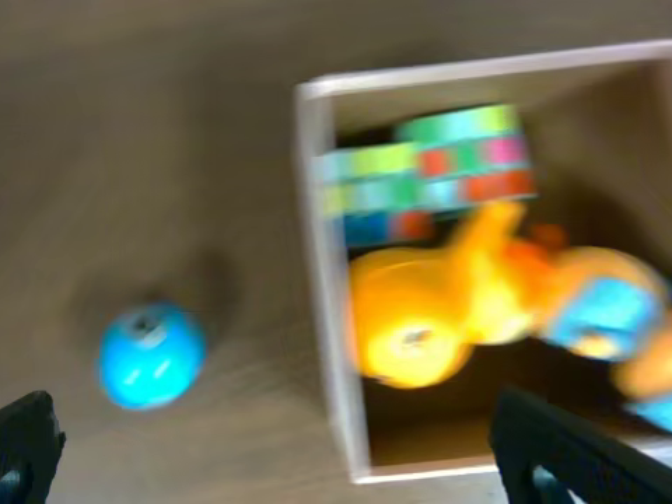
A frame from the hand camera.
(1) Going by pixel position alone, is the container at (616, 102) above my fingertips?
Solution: Yes.
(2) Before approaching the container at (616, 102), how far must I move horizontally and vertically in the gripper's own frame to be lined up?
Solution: It's 19.2 cm right and 3.6 cm up in the gripper's frame.
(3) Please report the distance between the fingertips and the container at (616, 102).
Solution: The fingertips are 27.8 cm from the container.
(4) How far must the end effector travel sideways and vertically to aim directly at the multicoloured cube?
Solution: You'd go 10.2 cm right and 0.1 cm up.
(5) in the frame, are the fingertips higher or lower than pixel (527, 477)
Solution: In the frame, the fingertips appear higher than pixel (527, 477).
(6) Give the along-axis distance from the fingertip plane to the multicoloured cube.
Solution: 19.1 cm in the pointing direction.
